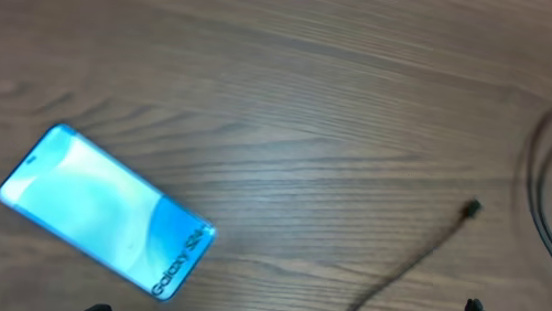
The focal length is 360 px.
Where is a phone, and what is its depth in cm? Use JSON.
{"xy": [69, 188], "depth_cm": 28.4}
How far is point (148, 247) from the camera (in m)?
0.298
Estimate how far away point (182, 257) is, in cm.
30.5
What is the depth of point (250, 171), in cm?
33.2
